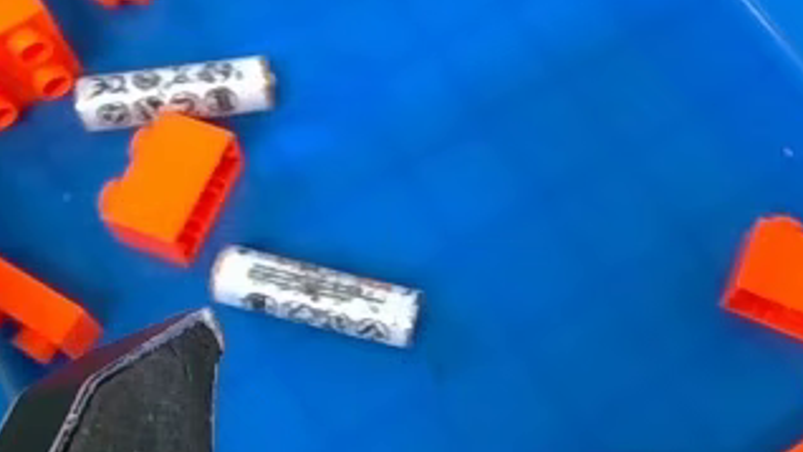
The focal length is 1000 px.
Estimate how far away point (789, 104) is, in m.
0.250
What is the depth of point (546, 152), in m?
0.249
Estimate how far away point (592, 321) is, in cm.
23.2
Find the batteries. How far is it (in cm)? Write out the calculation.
Location: (314, 296)
Edges: (213, 271), (417, 321)
Size in pixels = sqrt((417 - 213)^2 + (321 - 271)^2) = 210 px
Actual size: about 4.5 cm
Distance from the camera = focal length * actual size / size in pixels = 1000 * 4.5 / 210 = 21.4 cm
